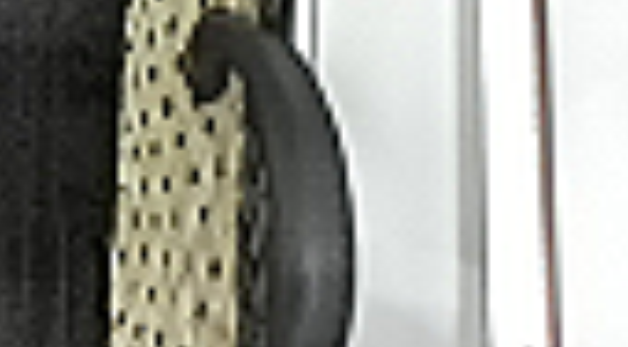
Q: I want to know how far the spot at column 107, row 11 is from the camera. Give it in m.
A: Around 0.326 metres.
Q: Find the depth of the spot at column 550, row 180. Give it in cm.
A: Close to 24.2 centimetres.
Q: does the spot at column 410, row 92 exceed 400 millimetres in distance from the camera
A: no
